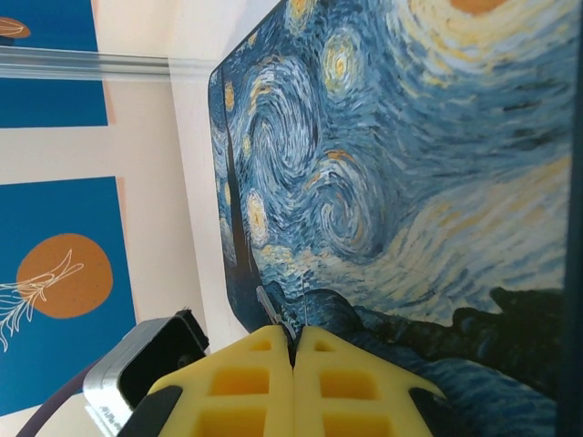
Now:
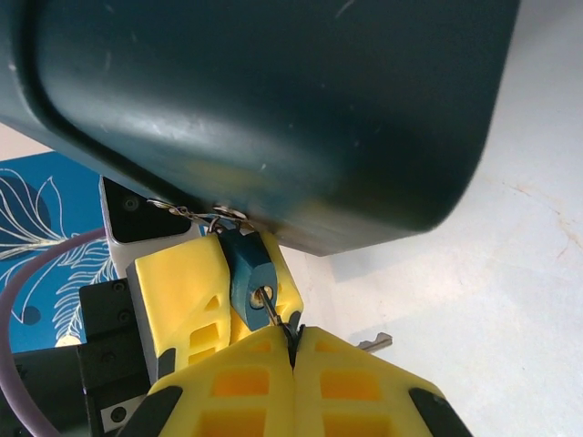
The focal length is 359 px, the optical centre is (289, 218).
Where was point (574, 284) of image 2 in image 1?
hidden
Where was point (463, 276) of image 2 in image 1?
hidden
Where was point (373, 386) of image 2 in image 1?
on the gripper
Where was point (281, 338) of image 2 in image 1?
on the gripper
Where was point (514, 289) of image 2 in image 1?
hidden
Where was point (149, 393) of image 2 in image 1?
on the gripper
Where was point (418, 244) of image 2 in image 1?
hidden
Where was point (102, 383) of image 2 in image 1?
out of view
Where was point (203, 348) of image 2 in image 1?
out of view
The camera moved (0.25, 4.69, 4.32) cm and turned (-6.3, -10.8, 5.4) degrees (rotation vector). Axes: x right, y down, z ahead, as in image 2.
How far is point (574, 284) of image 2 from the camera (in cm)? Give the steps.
Match in image 1: hidden, so can't triangulate
Estimated depth ≈ 13.1 cm
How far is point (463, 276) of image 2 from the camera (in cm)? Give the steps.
Match in image 1: hidden, so can't triangulate
Estimated depth ≈ 19.0 cm
